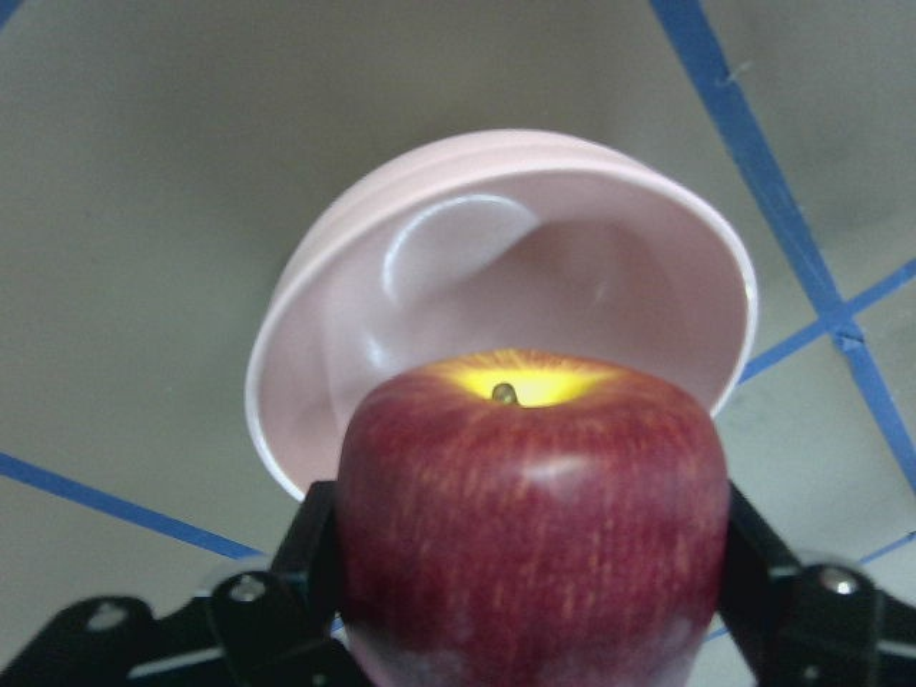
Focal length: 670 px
To line the gripper up with the bowl at pixel 473,256, it needs to move 1.2 cm to the left.
Distance from the claw tips to the apple at pixel 531,515 is estimated at 5.3 cm.
Ignoring sideways offset, the bowl at pixel 473,256 is ahead of the fingertips along the tool axis by 5.2 cm.
